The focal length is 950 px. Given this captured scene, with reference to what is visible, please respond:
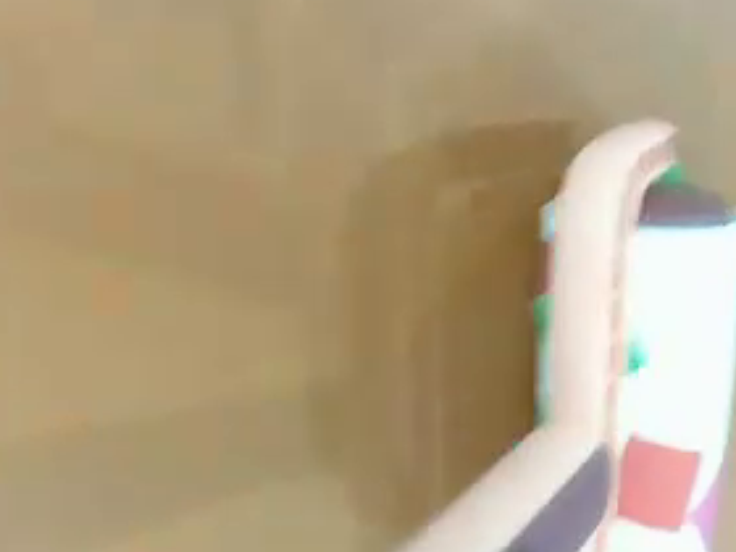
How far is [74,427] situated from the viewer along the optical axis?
0.216 m

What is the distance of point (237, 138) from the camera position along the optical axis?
20.8cm

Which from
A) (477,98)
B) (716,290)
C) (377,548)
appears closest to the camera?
(716,290)

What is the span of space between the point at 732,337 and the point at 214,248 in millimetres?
117

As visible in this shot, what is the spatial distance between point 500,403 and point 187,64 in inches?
4.53

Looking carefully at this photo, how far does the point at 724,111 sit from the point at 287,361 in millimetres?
129

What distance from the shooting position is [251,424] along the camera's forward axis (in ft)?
0.745

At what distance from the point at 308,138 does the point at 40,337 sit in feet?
0.247

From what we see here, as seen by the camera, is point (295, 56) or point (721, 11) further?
point (721, 11)

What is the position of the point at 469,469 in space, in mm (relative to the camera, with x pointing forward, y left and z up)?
(245, -26, -51)

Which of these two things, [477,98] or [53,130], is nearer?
[53,130]

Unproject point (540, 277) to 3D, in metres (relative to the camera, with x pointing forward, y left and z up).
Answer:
(0.237, -0.043, 0.000)

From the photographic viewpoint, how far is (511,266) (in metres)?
0.232

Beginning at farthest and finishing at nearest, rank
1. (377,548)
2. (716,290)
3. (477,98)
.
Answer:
(377,548) > (477,98) > (716,290)

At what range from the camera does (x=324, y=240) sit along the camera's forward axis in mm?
219

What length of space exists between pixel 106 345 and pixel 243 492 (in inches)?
2.01

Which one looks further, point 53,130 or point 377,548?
point 377,548

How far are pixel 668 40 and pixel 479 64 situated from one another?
2.01 inches

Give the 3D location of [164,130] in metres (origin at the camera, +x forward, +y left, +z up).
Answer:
(0.203, 0.044, 0.032)

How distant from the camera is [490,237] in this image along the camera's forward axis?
229mm

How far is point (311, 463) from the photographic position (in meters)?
0.234

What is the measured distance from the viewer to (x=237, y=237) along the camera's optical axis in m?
0.214

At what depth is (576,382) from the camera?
18.6cm
